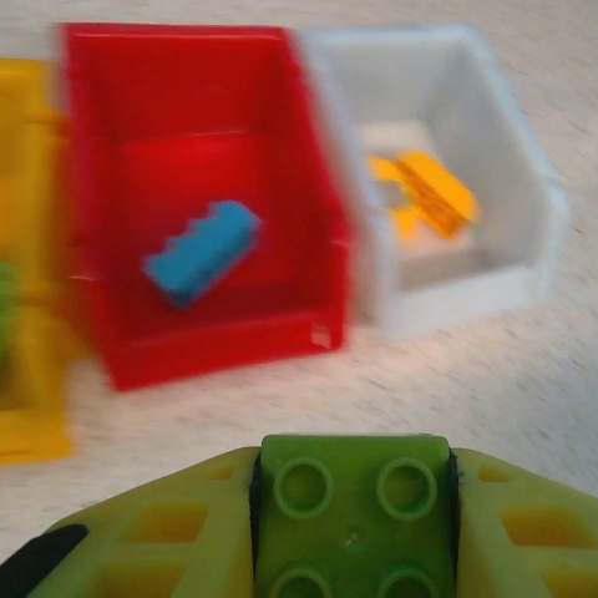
**Would the blue brick at [203, 253] have to move leftward in the image to sit directly above or below the green lego at [355, 492]?**
no

**If the gripper is at the image centre, which way, right or left, must it move in the image to reach the blue brick at [203, 253]?**
left

**Would the white bin at [461, 293] have to move rightward in the picture to reach its centre?**
no

